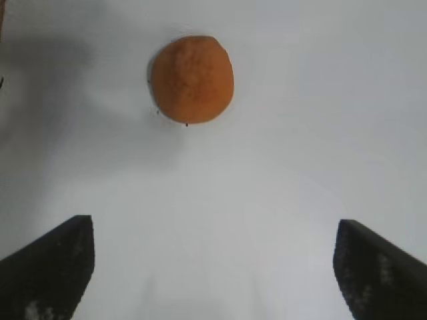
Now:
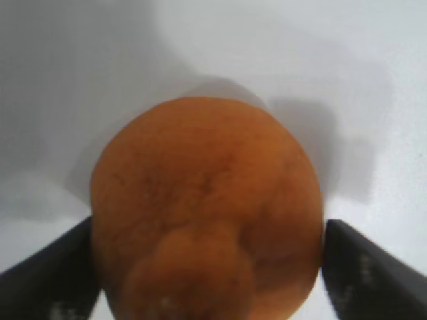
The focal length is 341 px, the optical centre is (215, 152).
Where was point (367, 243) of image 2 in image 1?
on the gripper
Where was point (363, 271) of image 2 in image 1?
on the gripper
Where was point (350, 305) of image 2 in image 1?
on the gripper
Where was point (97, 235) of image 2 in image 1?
on the gripper
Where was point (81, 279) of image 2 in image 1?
on the gripper
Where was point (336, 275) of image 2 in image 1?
on the gripper
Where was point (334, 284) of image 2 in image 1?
on the gripper
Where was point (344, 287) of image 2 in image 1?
on the gripper
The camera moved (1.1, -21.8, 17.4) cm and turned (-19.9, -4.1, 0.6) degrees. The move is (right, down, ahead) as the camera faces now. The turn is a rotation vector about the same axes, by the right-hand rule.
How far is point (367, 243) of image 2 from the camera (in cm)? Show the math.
Same point in image 1: it moves with the camera, so can't triangulate
Estimated depth ~ 10.1 cm
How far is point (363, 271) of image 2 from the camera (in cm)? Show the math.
Same point in image 1: it moves with the camera, so can't triangulate
Estimated depth ~ 9.3 cm
